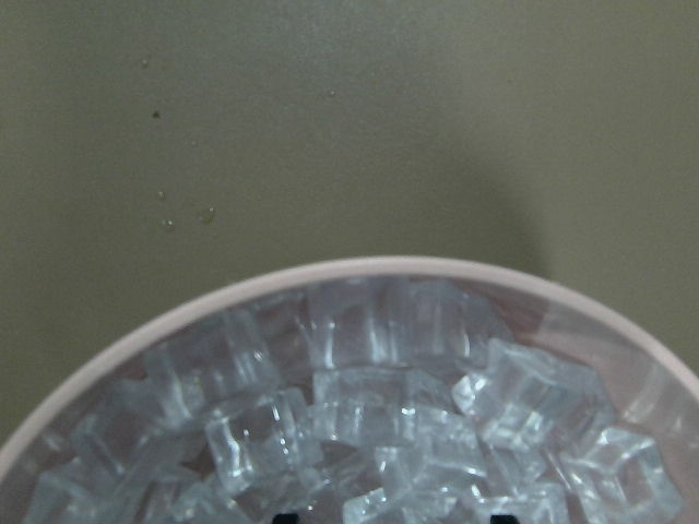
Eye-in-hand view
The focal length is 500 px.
Q: the depth at the surface at (384, 149)?
A: I'd estimate 0.196 metres.
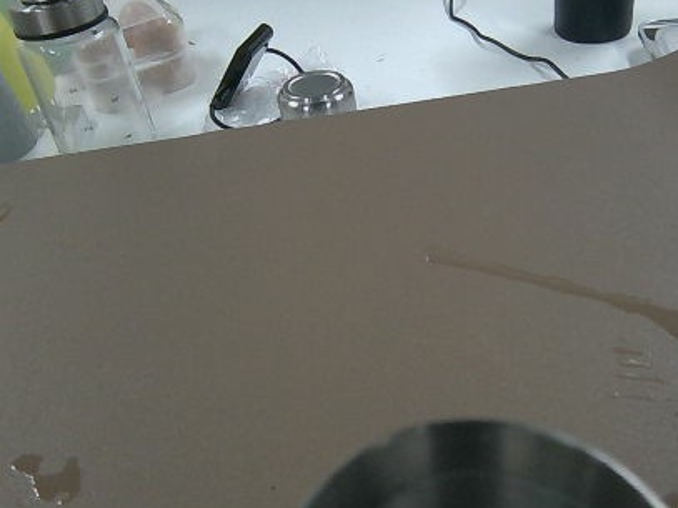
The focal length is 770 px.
Q: the depth at the surface at (330, 267)?
A: I'd estimate 0.318 metres.
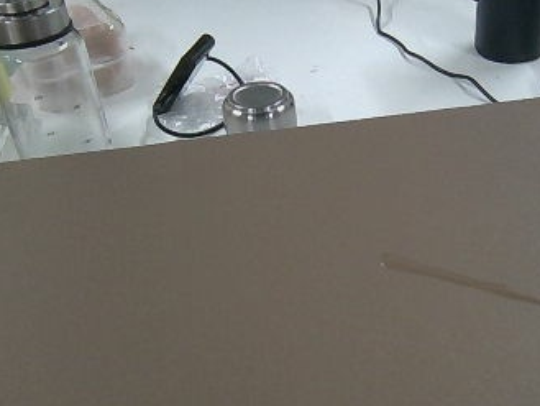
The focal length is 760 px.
Q: the depth at the surface at (187, 299)?
A: I'd estimate 0.338 metres.
